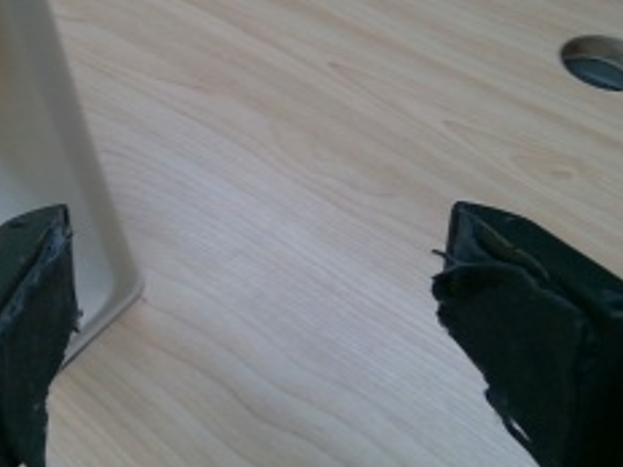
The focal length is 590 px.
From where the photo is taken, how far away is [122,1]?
0.375 m

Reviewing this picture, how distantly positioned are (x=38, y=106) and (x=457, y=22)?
0.298m

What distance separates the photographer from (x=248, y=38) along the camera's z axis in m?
0.359

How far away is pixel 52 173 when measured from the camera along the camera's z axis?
185 mm

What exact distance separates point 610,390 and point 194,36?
0.335 m

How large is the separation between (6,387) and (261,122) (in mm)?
267

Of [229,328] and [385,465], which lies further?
[229,328]

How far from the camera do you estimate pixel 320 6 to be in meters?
0.382

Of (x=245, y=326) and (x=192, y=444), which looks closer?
(x=192, y=444)

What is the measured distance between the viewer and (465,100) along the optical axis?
1.114ft

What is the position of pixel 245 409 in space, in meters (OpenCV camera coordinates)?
(-0.027, 0.069, 0.232)

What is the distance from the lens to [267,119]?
1.054 feet

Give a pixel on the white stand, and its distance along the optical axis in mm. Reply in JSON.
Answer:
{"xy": [28, 106], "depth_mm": 157}

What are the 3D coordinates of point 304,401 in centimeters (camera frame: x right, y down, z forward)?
(-0.4, 6.6, 23.7)

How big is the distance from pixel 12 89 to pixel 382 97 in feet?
0.732

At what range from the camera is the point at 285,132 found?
12.45 inches

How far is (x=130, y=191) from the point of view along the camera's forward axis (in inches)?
11.25

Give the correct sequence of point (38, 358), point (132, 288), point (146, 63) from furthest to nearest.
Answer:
point (146, 63)
point (132, 288)
point (38, 358)
